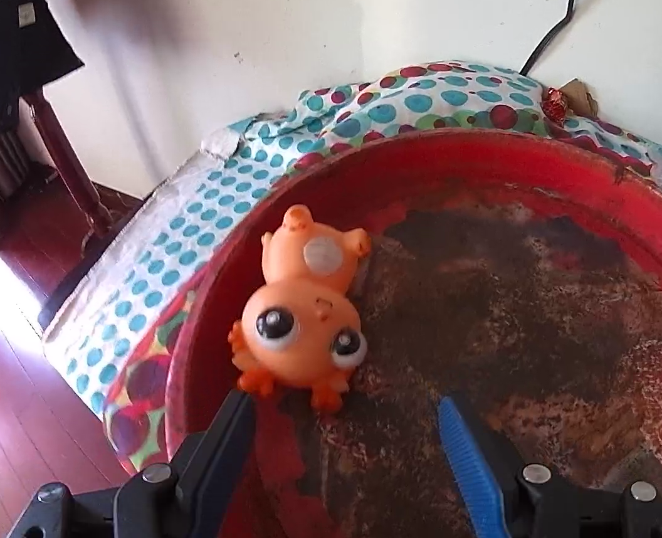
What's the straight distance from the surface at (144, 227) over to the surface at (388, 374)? Roughly 460 mm in a straight line.
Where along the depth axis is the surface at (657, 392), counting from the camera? Somewhere near 143 mm.
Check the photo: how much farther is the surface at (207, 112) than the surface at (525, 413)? Close to 550 mm.
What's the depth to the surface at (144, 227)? Maybe 508 mm.
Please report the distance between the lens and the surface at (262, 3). 466 mm from the camera.
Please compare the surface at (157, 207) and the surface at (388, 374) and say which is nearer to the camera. Closer: the surface at (388, 374)
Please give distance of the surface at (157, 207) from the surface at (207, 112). Estimated: 276 mm.
